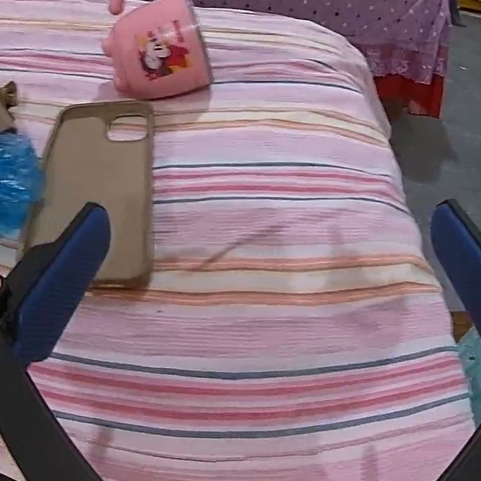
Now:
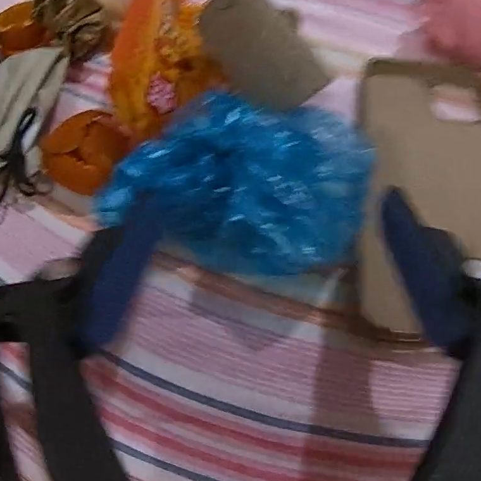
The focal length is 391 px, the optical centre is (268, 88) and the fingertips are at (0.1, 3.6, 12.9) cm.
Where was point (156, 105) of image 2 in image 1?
out of view
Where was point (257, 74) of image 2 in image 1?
out of view
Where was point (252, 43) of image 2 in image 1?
out of view
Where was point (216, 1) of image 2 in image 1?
out of view
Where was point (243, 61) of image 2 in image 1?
out of view
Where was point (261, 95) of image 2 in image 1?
out of view
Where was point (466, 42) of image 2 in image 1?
[131, 80]
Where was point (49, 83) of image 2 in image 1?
out of view
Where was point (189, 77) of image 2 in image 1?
out of view
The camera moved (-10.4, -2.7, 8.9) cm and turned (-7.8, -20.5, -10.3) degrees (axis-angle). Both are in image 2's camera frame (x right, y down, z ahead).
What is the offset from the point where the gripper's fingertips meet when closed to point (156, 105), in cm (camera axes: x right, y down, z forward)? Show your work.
In image 1: out of view, so can't triangulate
Estimated depth ~ 15.1 cm
Right of the camera ~ -4.5 cm
Down from the camera ~ 0.7 cm
From the fingertips = (right, down, depth) - fingertips = (-4.5, 0.7, 15.1) - (0.1, 3.6, 12.9) = (-4.6, -2.9, 2.2) cm
Between the fingers? no
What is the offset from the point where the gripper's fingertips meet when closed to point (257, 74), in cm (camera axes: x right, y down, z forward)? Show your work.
In image 1: out of view, so can't triangulate
Estimated depth ~ 15.1 cm
Right of the camera = (x - centre x) * depth / focal length = (257 - 268) * 15.1 / 391 = -0.4 cm
Down from the camera = (y - centre y) * depth / focal length = (74 - 88) * 15.1 / 391 = -0.5 cm
From the fingertips = (right, down, depth) - fingertips = (-0.4, -0.5, 15.1) - (0.1, 3.6, 12.9) = (-0.5, -4.1, 2.2) cm
Between the fingers? no
